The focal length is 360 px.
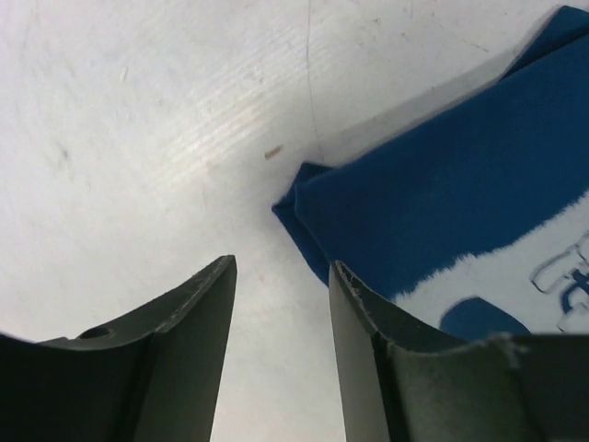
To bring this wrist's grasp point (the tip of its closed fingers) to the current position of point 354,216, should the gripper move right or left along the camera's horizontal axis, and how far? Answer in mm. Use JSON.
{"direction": "right", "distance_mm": 39}

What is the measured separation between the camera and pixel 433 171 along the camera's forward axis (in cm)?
19.6

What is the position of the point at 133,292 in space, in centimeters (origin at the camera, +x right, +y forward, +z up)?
(-10.7, 24.1, -4.5)

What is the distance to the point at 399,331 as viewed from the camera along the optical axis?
76 millimetres

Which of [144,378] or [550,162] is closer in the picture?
[144,378]

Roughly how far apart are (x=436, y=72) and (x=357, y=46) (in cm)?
4.7

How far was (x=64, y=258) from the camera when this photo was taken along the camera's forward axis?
9.17 inches

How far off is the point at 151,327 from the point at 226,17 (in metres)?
0.18

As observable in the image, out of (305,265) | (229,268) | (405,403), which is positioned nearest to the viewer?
(405,403)

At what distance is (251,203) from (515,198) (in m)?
0.15

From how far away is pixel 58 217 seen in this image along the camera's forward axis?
0.738ft

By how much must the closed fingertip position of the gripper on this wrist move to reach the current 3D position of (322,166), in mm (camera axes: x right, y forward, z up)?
(22, 67, 52)

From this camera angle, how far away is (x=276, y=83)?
20.3 centimetres

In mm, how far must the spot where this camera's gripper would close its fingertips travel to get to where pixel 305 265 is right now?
89

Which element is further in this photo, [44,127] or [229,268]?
[44,127]

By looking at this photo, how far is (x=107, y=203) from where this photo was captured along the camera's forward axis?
0.730 ft

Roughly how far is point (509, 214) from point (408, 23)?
0.392 feet

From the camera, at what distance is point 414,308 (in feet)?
0.70

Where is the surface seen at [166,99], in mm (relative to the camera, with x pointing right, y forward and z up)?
(-73, 205, 71)

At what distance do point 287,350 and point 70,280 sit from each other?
0.505ft

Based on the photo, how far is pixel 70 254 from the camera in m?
0.23

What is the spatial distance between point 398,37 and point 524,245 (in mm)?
138

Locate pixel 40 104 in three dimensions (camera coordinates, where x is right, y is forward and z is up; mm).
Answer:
(-145, 205, 69)

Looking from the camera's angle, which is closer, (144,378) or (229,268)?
(144,378)

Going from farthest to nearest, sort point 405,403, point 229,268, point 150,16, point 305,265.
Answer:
point 305,265, point 150,16, point 229,268, point 405,403

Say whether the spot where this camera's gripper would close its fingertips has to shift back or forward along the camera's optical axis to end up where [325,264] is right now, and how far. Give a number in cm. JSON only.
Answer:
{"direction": "forward", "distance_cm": 6.9}

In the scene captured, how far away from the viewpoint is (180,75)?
0.20m
